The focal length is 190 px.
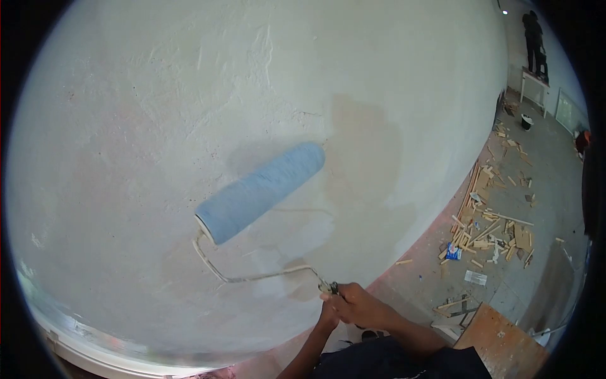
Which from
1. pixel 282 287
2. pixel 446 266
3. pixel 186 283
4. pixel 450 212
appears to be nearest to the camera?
pixel 186 283

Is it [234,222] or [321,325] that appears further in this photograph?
[321,325]

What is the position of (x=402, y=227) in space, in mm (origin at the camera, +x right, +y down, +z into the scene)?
(554, 200, 948)

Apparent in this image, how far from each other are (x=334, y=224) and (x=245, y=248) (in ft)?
0.824

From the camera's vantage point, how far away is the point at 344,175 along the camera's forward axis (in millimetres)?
452

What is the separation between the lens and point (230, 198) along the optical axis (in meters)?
0.206

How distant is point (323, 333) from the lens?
16.18 inches

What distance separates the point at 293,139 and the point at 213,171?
150 millimetres

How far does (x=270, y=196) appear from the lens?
0.819 ft

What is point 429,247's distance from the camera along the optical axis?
1277 mm

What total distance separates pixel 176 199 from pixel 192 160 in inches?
3.02

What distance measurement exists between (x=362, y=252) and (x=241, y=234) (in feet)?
1.903

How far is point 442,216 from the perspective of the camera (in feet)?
4.542

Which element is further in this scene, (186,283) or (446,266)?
(446,266)

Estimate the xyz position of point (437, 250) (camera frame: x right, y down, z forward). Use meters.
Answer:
(1.108, 0.492, 1.246)

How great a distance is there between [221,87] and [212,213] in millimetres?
175

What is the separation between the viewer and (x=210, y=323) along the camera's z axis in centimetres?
53.1

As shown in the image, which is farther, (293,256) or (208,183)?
(293,256)

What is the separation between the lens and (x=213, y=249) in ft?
1.203

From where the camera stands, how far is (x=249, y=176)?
0.779ft

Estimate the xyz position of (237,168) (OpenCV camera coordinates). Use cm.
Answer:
(-10.8, -3.7, 31.1)

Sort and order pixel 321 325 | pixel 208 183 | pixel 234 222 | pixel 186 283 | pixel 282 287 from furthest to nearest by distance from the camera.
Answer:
pixel 282 287
pixel 321 325
pixel 186 283
pixel 208 183
pixel 234 222

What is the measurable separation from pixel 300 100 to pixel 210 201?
218 millimetres
